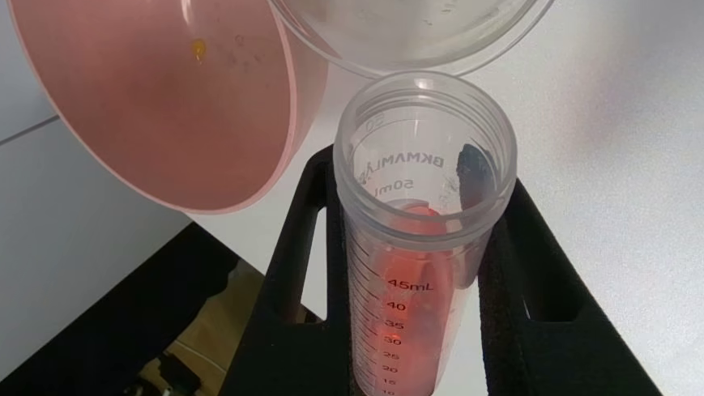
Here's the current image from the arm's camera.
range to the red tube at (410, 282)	10.4 centimetres
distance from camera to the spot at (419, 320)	11.7 centimetres
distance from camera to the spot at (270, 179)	20.6 centimetres
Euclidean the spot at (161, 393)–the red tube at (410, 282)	289.0 centimetres
